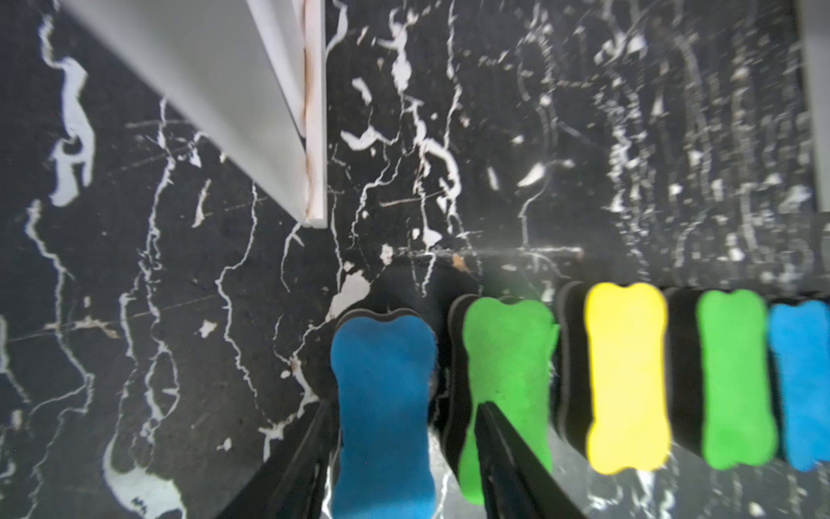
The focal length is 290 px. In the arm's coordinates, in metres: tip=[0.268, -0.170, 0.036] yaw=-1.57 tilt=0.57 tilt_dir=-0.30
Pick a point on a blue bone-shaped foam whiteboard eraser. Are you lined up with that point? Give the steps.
Blue bone-shaped foam whiteboard eraser: pixel (381, 359)
Where the gripper would land: (403, 408)
Offset right in the picture: about -0.008 m
Offset up in the picture: about 0.016 m
Picture right, in the arm's axes = (cos(yaw), sin(yaw)) = (cos(-1.57), sin(-1.57)) = (0.001, -1.000)
Picture up, in the arm's axes = (-sin(yaw), cos(yaw)) = (1.000, 0.001)
Move = offset right * picture right + offset up * picture up = -0.008 * (0.001, -1.000) + 0.016 * (1.000, 0.001) = (0.016, 0.008) m
Target = tip + move = (0.268, -0.170) + (0.016, 0.008) = (0.284, -0.162) m
Length of the move = sqrt(0.016^2 + 0.008^2) = 0.018 m
Lined up (within 0.02 m)? 0.018 < 0.02, so yes
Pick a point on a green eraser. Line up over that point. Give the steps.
Green eraser: pixel (507, 359)
Where the gripper would land: (403, 408)
Offset right in the picture: about 0.040 m
Offset up in the picture: about 0.014 m
Picture right, in the arm's axes = (cos(yaw), sin(yaw)) = (cos(-1.57), sin(-1.57)) = (0.001, -1.000)
Picture up, in the arm's axes = (-sin(yaw), cos(yaw)) = (1.000, 0.001)
Move = offset right * picture right + offset up * picture up = 0.040 * (0.001, -1.000) + 0.014 * (1.000, 0.001) = (0.014, -0.040) m
Target = tip + move = (0.268, -0.170) + (0.014, -0.040) = (0.282, -0.210) m
Length of the move = sqrt(0.014^2 + (-0.040)^2) = 0.042 m
Lined up already (within 0.02 m)? 0.042 >= 0.02, so no
